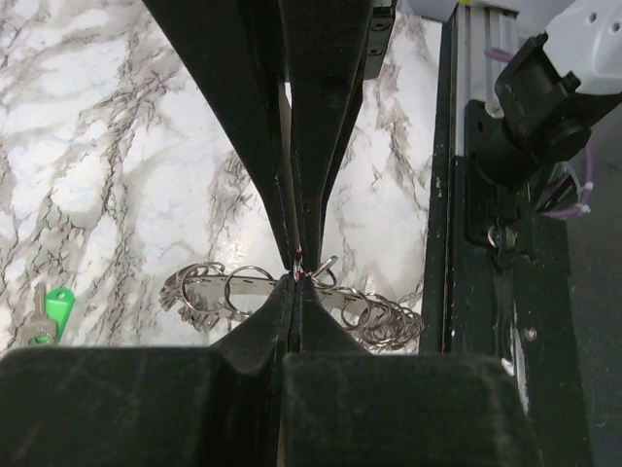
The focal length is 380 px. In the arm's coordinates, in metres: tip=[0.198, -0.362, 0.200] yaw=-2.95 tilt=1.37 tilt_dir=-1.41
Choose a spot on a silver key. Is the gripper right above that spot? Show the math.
Silver key: pixel (40, 326)
Where the gripper would land: (275, 365)
Offset right in the picture ~ -0.182 m
Offset up in the picture ~ 0.022 m
Picture right, in the arm's axes = (cos(yaw), sin(yaw)) = (cos(-2.95), sin(-2.95)) = (-0.982, -0.190)
Picture up, in the arm's axes = (-sin(yaw), cos(yaw)) = (0.190, -0.982)
Move = offset right * picture right + offset up * picture up = -0.182 * (-0.982, -0.190) + 0.022 * (0.190, -0.982) = (0.183, 0.013) m
Goal = tip + move = (0.198, -0.362) + (0.183, 0.013) = (0.381, -0.349) m
Length of the move = sqrt(0.183**2 + 0.013**2) = 0.183 m
Lined up (within 0.02 m)? 0.183 >= 0.02, so no
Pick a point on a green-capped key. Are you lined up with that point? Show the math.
Green-capped key: pixel (59, 299)
Where the gripper would land: (275, 365)
Offset right in the picture ~ -0.176 m
Offset up in the picture ~ 0.045 m
Picture right, in the arm's axes = (cos(yaw), sin(yaw)) = (cos(-2.95), sin(-2.95)) = (-0.982, -0.190)
Picture up, in the arm's axes = (-sin(yaw), cos(yaw)) = (0.190, -0.982)
Move = offset right * picture right + offset up * picture up = -0.176 * (-0.982, -0.190) + 0.045 * (0.190, -0.982) = (0.181, -0.011) m
Goal = tip + move = (0.198, -0.362) + (0.181, -0.011) = (0.379, -0.373) m
Length of the move = sqrt(0.181**2 + (-0.011)**2) = 0.181 m
Lined up (within 0.02 m)? 0.181 >= 0.02, so no
